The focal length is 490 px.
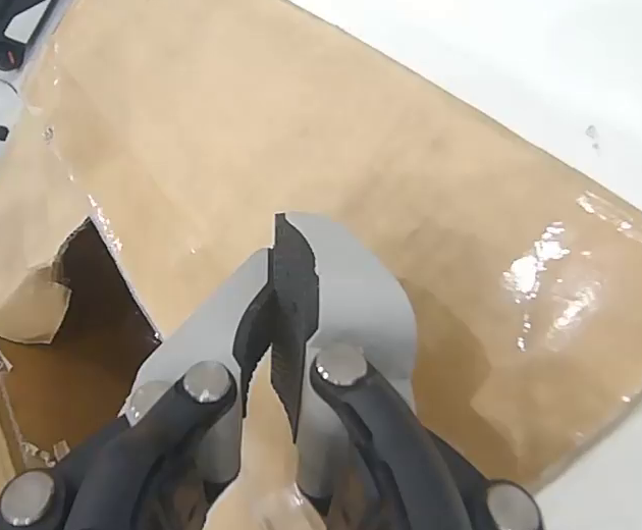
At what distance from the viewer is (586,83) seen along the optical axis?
0.853ft

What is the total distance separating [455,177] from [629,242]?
39 mm

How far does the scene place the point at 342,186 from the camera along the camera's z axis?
13.5 cm

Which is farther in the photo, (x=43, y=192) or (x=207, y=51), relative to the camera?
(x=43, y=192)

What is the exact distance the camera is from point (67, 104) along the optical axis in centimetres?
23.8

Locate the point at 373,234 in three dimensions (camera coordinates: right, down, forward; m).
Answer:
(0.012, -0.007, 0.125)

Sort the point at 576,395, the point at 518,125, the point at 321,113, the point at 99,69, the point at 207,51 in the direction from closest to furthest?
the point at 576,395
the point at 321,113
the point at 207,51
the point at 99,69
the point at 518,125

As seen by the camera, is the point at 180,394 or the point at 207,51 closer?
the point at 180,394

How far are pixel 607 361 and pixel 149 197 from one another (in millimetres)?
161

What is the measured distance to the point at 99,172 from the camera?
0.210 meters

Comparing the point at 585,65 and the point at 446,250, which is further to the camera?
the point at 585,65

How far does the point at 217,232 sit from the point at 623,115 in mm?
215

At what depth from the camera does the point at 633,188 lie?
0.795 ft

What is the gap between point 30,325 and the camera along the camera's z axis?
0.263m

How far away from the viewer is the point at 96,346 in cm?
31.3

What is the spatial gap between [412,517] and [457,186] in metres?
0.078

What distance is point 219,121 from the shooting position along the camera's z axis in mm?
177

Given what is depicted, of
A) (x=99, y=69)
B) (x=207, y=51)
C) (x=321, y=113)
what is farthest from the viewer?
(x=99, y=69)

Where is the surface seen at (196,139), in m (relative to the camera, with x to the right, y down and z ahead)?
(-0.048, -0.047, 0.181)

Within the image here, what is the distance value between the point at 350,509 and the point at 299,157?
0.101 metres

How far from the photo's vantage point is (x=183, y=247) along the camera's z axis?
172 mm

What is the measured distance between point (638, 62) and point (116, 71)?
258mm

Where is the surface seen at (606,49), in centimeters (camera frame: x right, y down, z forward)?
(14.8, -11.2, 25.7)
